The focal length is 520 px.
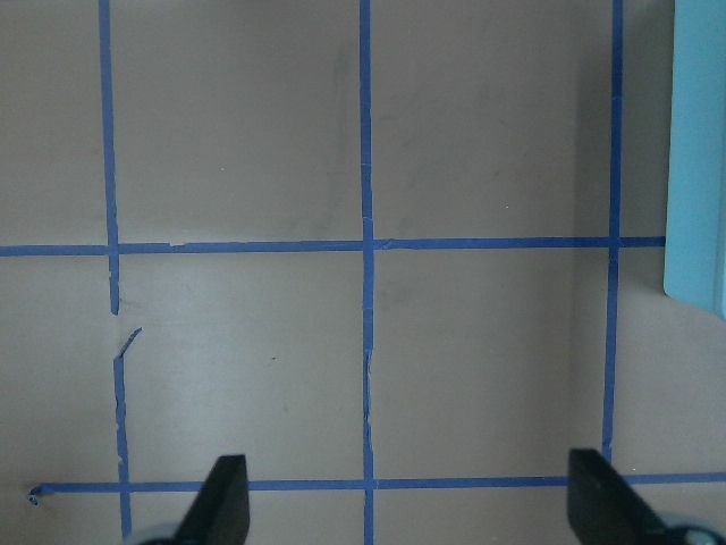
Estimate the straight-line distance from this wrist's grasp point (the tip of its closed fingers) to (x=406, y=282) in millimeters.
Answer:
357

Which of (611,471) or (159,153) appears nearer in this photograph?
(611,471)

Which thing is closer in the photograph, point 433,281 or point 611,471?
point 611,471

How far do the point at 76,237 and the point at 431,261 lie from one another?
13.56 inches

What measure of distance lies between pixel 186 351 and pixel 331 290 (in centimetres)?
15.6

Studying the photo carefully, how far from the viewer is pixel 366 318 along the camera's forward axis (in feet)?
1.692

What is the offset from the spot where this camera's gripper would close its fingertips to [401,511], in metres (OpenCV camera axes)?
(0.021, 0.187, 0.375)

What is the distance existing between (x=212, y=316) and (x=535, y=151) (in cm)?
35.1

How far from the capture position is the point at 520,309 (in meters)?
0.516

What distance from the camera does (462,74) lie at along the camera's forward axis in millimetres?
495

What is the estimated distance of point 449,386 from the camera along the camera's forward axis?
523 millimetres

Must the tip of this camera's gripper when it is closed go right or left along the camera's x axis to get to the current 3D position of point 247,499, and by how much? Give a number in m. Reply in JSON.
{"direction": "left", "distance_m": 0.045}

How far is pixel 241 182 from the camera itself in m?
0.502

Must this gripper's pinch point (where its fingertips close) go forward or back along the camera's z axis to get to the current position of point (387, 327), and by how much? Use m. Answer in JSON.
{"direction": "forward", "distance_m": 0.357}

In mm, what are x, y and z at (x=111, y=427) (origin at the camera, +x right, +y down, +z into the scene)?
(-258, 159, 523)

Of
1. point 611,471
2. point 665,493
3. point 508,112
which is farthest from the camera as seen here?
point 665,493

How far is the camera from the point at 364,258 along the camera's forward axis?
51.0 centimetres

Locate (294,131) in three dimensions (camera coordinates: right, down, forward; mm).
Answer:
(-72, -131, 498)

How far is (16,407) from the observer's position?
520mm

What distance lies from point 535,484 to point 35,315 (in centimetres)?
52.6

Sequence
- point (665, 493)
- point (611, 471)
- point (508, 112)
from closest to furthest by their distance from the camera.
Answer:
point (611, 471), point (508, 112), point (665, 493)

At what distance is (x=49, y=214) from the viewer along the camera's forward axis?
0.503 metres

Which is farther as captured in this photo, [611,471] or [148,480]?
[148,480]

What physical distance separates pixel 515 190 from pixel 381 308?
0.173 m

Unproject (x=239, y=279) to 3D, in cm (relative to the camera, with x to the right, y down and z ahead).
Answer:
(-12.7, 1.1, 51.1)

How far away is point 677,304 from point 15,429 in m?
0.672

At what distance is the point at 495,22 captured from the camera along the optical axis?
0.491 m
